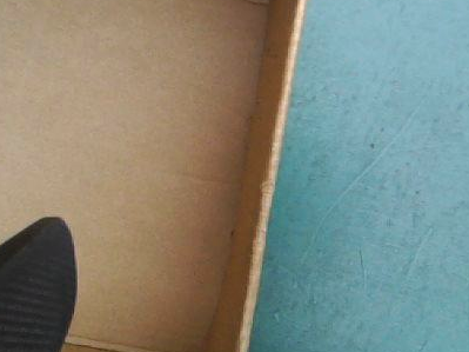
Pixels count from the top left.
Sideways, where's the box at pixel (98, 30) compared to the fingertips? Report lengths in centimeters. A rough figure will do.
Left by 8 centimeters.

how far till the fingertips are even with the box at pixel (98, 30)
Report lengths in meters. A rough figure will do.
0.17 meters.

